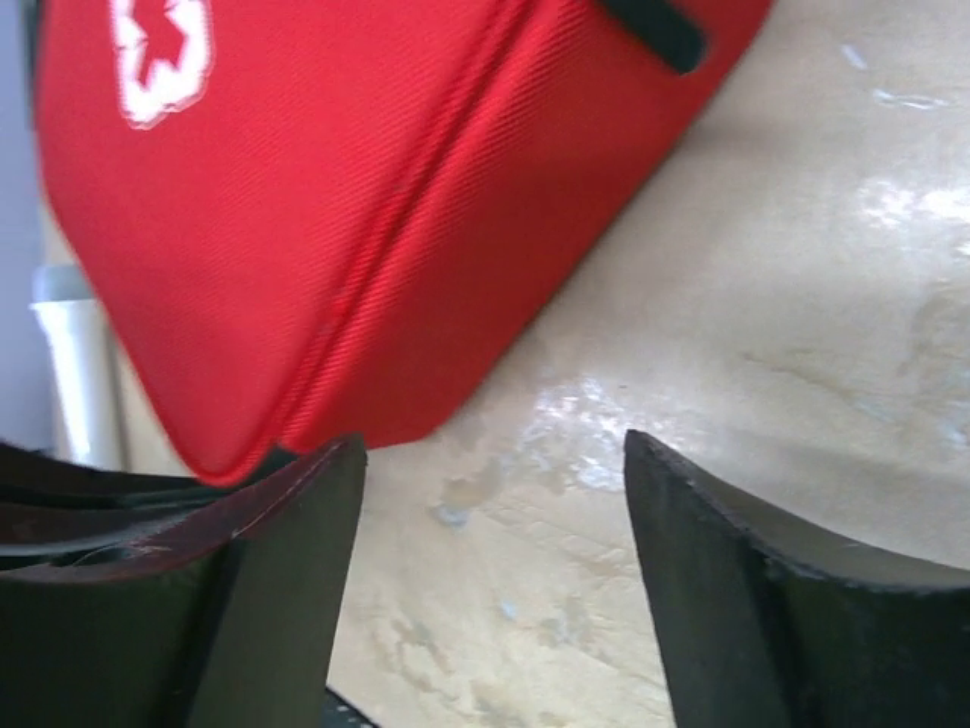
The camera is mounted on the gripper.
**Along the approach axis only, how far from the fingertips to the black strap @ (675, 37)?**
7.2 cm

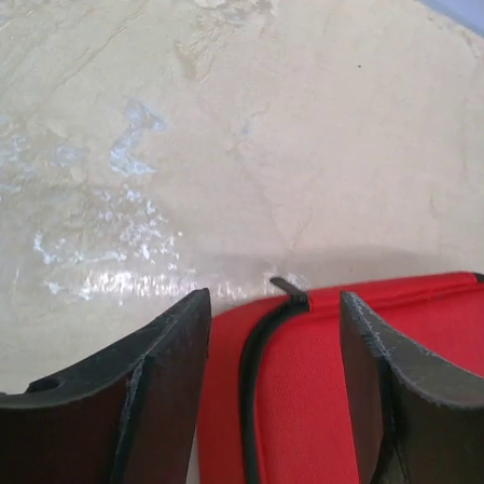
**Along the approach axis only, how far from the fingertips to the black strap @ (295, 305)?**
4.7 cm

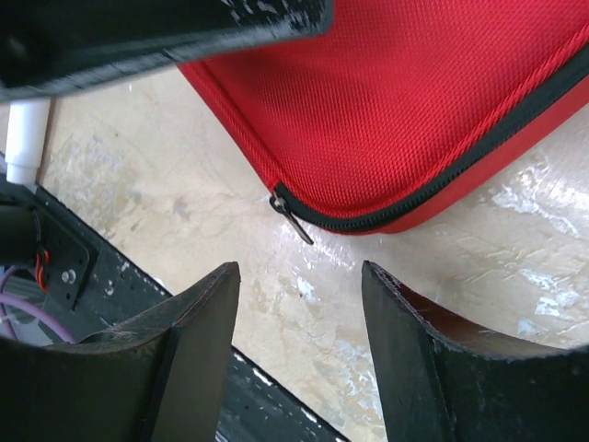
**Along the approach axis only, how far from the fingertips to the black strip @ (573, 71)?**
2.6 cm

